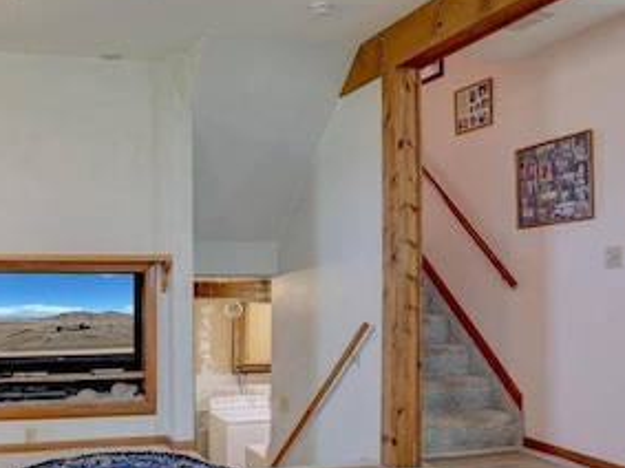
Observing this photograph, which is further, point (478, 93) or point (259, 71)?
point (478, 93)

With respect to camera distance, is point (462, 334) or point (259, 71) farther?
point (462, 334)

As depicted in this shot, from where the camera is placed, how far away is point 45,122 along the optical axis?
16.1ft

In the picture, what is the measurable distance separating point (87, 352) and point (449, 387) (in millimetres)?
2503

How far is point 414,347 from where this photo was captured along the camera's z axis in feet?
14.7

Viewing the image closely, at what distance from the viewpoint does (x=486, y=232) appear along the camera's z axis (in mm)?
5590

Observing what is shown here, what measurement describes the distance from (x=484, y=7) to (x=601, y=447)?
2.57 m

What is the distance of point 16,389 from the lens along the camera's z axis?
489 cm

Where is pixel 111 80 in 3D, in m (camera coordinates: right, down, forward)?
(-1.37, -1.04, 5.08)

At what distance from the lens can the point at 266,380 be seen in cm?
934

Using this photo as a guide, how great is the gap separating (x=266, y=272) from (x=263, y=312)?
3041 millimetres

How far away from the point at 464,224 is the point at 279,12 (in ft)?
7.46

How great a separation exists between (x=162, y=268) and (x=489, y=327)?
2353 mm

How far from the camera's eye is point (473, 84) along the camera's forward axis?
5746 mm

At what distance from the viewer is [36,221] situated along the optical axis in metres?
4.87

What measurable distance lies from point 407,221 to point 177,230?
159cm

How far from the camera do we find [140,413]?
5049 millimetres

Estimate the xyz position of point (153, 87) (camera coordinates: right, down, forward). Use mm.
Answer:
(-1106, -1011, 5176)

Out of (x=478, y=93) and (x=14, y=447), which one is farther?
(x=478, y=93)

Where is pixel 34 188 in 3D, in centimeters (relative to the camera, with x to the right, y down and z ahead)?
(-185, -30, 488)

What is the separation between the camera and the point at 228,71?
4.76 m
